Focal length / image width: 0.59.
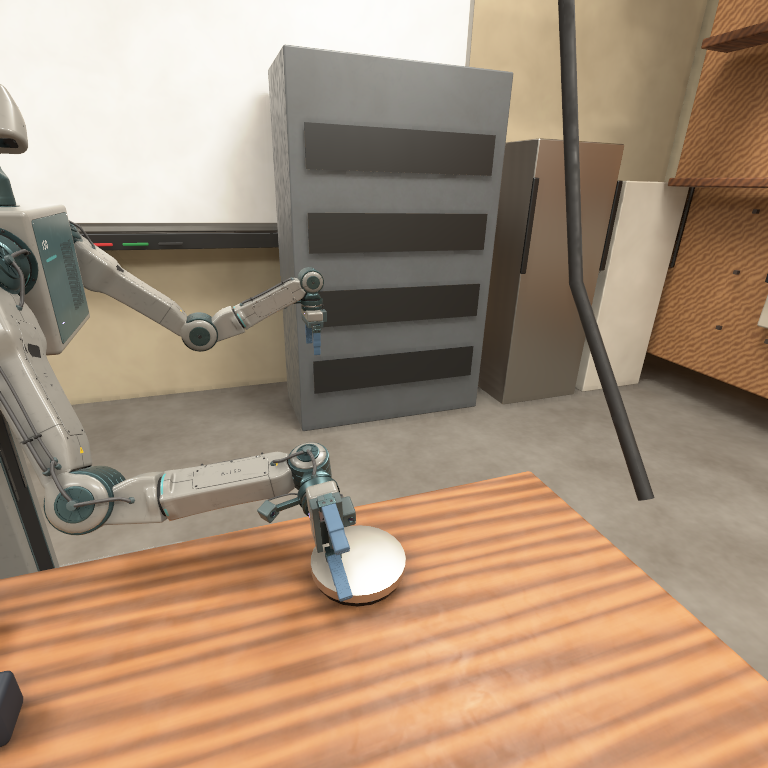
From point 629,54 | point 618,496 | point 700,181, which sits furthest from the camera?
point 629,54

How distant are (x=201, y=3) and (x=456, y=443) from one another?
8.878 ft

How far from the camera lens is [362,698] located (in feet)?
1.972

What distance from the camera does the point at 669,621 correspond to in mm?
721

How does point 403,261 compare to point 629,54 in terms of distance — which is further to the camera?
point 629,54

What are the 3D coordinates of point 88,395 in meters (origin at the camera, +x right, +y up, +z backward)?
(-1.962, -0.076, -3.094)

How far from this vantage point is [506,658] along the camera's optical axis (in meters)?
0.657

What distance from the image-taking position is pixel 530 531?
90.2 centimetres

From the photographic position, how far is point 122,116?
246.5cm

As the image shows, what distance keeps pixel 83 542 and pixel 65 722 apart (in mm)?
1624

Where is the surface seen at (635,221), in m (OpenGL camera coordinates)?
(1.647, 1.064, -3.053)

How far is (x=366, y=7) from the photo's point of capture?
2.652m

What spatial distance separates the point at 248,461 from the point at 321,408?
78.91 inches

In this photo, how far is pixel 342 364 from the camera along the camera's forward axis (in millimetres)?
2726

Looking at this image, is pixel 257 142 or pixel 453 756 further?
pixel 257 142

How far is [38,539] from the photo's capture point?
1.207 m

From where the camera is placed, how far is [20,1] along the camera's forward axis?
2.178 meters

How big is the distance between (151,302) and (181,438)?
1647mm

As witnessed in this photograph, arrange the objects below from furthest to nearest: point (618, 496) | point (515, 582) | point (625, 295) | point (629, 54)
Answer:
point (629, 54)
point (625, 295)
point (618, 496)
point (515, 582)

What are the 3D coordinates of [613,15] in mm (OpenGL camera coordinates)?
(1638, 2630, -3326)

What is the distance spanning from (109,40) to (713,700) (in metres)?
3.285

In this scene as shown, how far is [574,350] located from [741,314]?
98.4cm
